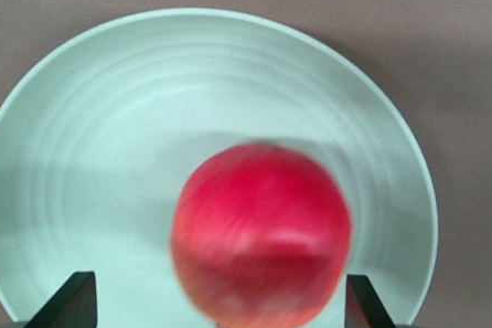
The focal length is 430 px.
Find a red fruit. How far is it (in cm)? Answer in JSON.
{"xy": [261, 226], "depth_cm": 16.6}
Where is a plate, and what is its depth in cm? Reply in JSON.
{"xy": [94, 144], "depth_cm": 21.7}
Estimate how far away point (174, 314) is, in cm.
24.8
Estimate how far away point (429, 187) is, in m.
0.199
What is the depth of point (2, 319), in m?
0.267
